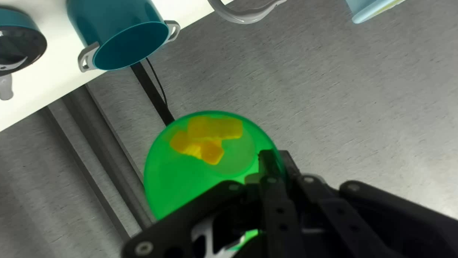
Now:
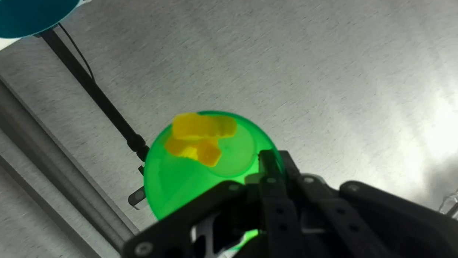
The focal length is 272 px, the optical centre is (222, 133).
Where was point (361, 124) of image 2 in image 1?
[443, 172]
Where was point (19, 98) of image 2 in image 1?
[104, 115]
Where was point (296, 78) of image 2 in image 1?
[366, 115]
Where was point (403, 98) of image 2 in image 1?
out of view
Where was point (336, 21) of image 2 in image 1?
[416, 58]
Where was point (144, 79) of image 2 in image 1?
[210, 106]
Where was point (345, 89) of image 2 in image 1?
[424, 131]
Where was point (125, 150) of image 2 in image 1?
hidden
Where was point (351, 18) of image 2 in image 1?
[434, 55]
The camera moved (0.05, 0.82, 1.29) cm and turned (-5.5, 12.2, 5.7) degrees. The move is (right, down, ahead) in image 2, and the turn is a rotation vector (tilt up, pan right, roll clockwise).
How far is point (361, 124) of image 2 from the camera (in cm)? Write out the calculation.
Match in image 1: (443, 172)
Lens distortion: small
With the camera's turn undone = (443, 172) rotated by (5.5, -12.2, -5.7) degrees = (360, 126)
Shift in y = 126 - 124 = 2 px, too small to triangulate
Depth by eye ≈ 135.3 cm
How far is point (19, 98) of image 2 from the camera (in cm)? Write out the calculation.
Match in image 1: (104, 115)
Lens distortion: small
With the camera's turn undone = (104, 115) rotated by (5.5, -12.2, -5.7) degrees = (22, 101)
Shift in x = 22 - 19 = 3 px, too small to triangulate
Depth by eye ≈ 87.9 cm
